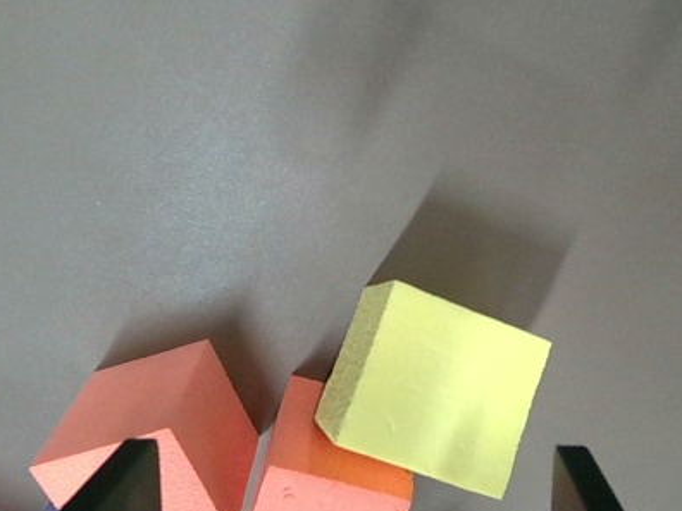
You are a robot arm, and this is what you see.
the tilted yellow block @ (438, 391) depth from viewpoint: 23.5cm
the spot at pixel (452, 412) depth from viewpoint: 23.5cm
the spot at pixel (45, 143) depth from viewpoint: 27.9cm
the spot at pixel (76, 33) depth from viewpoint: 26.0cm
